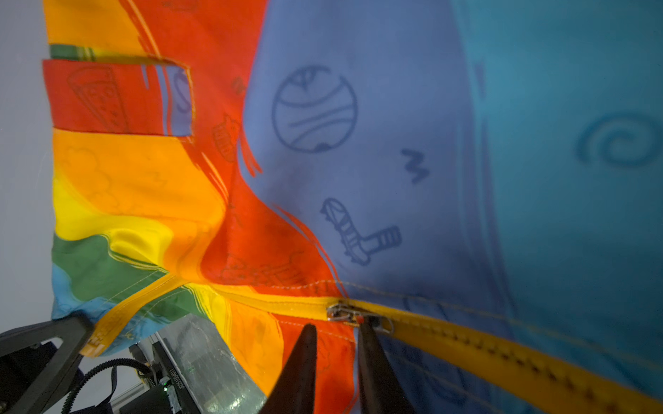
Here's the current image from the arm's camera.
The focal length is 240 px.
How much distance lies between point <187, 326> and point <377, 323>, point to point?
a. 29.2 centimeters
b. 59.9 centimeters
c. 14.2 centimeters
a
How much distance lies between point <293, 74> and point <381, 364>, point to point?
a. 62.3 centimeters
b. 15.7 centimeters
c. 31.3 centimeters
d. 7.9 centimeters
d
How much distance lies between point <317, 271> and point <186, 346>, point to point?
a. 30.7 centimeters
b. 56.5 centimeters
a
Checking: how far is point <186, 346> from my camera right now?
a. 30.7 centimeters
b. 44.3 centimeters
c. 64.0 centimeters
a
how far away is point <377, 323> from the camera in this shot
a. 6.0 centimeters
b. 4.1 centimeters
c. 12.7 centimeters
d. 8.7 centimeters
d
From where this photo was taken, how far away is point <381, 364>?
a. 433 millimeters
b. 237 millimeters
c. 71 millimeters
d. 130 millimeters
c
